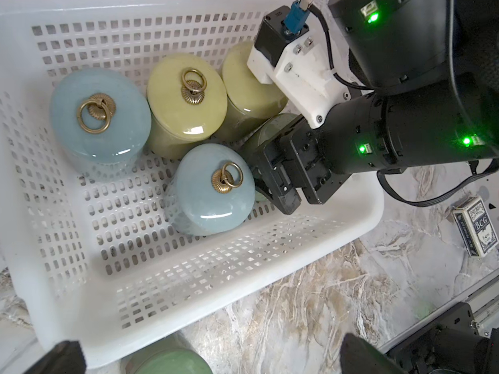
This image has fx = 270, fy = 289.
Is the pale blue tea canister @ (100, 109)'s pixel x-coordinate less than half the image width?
Yes.
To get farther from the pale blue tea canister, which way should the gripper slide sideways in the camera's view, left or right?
Right.
